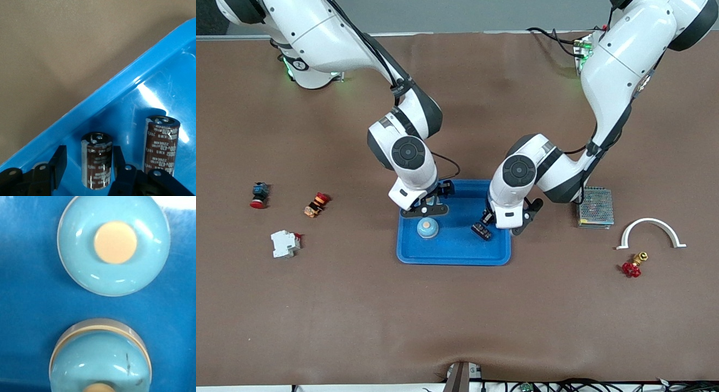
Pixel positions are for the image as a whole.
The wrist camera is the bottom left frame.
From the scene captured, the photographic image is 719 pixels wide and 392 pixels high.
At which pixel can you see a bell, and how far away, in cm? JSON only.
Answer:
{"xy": [99, 381], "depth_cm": 15.5}

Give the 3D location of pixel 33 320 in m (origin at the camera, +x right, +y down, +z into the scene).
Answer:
(-0.041, 0.017, 0.190)

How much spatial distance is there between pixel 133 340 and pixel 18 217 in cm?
10.1

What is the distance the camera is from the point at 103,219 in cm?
14.0

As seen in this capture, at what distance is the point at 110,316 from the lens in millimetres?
188

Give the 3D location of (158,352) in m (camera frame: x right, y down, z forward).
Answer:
(0.039, 0.038, 0.191)

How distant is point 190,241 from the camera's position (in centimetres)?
17.5

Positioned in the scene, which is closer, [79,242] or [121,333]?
[79,242]

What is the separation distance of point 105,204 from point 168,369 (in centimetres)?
11.4

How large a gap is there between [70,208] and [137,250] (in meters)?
0.042

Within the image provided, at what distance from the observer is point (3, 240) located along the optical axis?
0.179 metres

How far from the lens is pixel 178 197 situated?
0.170m

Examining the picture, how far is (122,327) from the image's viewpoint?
7.16 inches

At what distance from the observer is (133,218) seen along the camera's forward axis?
5.56 inches

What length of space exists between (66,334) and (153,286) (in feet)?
0.203

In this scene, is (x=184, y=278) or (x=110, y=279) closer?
(x=110, y=279)

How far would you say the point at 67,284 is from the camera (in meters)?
0.184
